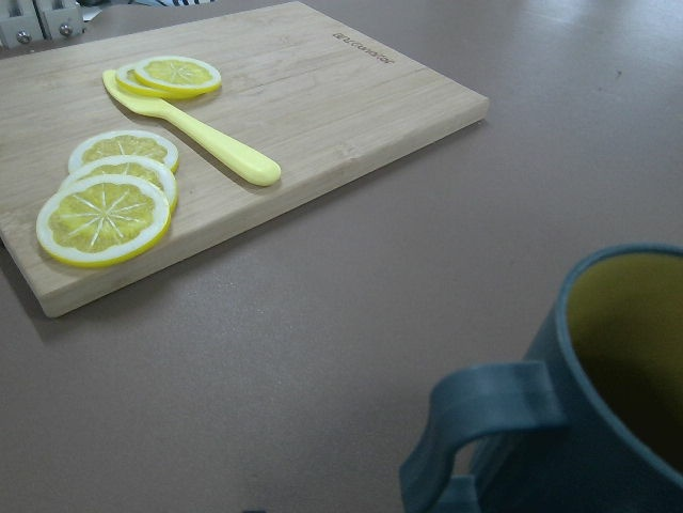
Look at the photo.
**So how far away from us is the cup at (598, 417) in this picture? Report lengths in mm. Reply in plain English.**
Along the camera's viewing axis, the cup at (598, 417) is 104 millimeters out.

**Now find how far the cup at (598, 417) is from the point at (162, 325). Report lengths in mm. Reply in plain English.**
From the point at (162, 325) to the cup at (598, 417) it is 180 millimeters.

**Which is the far one, the point at (162, 325) or the point at (178, 36)? Reply in plain English.**
For the point at (162, 325) versus the point at (178, 36), the deeper object is the point at (178, 36).

**Can you tell me whether the point at (170, 52) or the point at (490, 253) is closer to the camera? Reply in plain English.**
Measured from the camera, the closer of the point at (170, 52) and the point at (490, 253) is the point at (490, 253).

**distance from camera to the point at (323, 129)? Report lengths in mm. Reply in plain English.**
The point at (323, 129) has a depth from the camera of 324 millimeters.

**Now determine: the point at (534, 160) or the point at (125, 428), which is farther from the camera? Reply in plain English.**
For the point at (534, 160) versus the point at (125, 428), the deeper object is the point at (534, 160).

